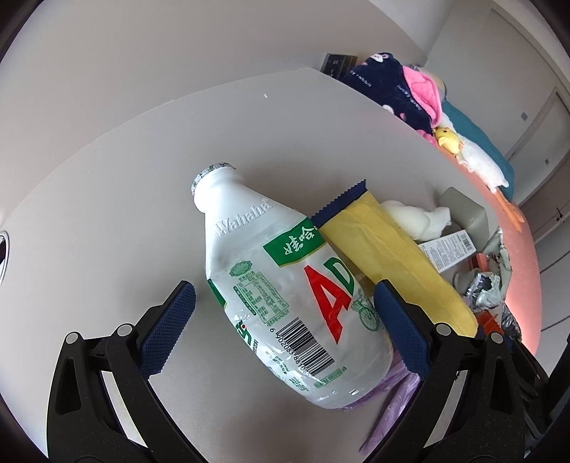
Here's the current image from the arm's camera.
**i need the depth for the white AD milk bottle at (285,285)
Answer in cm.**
I'd estimate 9.6 centimeters.

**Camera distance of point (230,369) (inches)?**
Point (230,369) sits about 3.8 inches away.

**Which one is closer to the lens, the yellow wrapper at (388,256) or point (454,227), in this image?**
the yellow wrapper at (388,256)

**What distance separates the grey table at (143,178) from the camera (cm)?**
Its depth is about 14.4 centimeters.

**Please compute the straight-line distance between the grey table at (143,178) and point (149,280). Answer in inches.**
~3.3 inches

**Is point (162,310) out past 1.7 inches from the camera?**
yep

